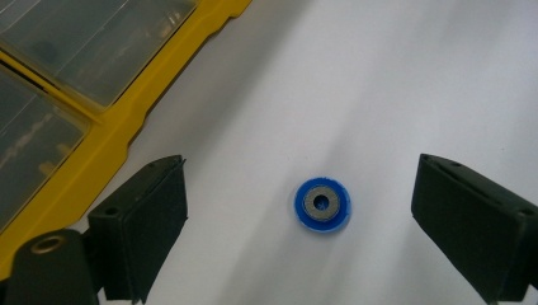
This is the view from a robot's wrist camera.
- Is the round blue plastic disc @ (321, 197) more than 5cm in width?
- No.
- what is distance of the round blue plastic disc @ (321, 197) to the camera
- 14.5cm.
